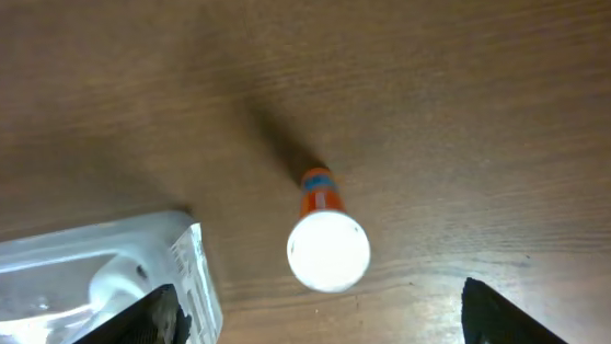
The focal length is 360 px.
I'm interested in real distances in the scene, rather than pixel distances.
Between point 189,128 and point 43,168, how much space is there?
4.86 inches

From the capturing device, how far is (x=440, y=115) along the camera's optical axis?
270 millimetres

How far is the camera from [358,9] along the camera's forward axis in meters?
0.258

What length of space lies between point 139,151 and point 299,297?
0.575ft

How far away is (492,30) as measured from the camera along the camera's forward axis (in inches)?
10.21

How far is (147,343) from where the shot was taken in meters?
0.077

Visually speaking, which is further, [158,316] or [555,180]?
[555,180]

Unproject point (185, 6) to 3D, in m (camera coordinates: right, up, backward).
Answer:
(-0.087, 0.121, -0.259)

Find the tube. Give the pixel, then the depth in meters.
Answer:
[329, 247], 0.146 meters

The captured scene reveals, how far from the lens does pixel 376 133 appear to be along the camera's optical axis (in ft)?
0.896

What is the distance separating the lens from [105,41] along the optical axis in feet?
0.863

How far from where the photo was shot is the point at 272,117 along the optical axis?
272 mm

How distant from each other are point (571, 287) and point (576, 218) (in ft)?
0.200

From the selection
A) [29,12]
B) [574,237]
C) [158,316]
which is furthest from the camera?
[574,237]

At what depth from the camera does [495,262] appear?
291 millimetres

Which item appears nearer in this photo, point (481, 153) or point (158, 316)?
point (158, 316)

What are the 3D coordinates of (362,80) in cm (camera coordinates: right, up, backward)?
(4.3, 6.8, -26.7)

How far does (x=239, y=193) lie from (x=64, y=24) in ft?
0.589
